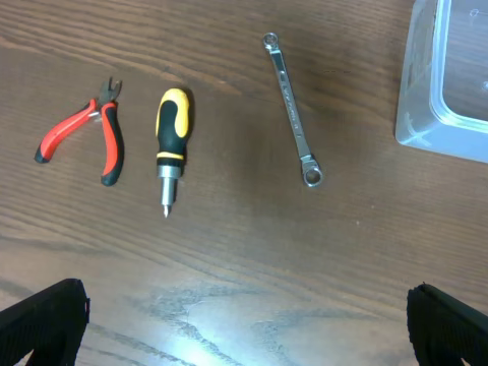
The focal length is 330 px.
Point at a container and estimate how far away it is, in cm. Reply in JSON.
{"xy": [484, 108], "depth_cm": 32.8}
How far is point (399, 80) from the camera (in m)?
0.34
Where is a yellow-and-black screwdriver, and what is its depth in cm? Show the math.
Pixel: (172, 121)
Edges: (172, 88), (172, 202)
Apparent span = 202 - 88 = 114 px
Real span ≈ 10.6 cm
Distance = focal length * real span / apparent span = 330 * 10.6 / 114 = 30.7 cm
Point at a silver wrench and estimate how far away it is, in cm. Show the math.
Pixel: (312, 174)
Edges: (266, 35), (316, 186)
Apparent span = sqrt((316 - 266)^2 + (186 - 35)^2) = 159 px
Real span ≈ 16.5 cm
Distance = focal length * real span / apparent span = 330 * 16.5 / 159 = 34.2 cm
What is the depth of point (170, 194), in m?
0.31
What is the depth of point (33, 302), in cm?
7.6
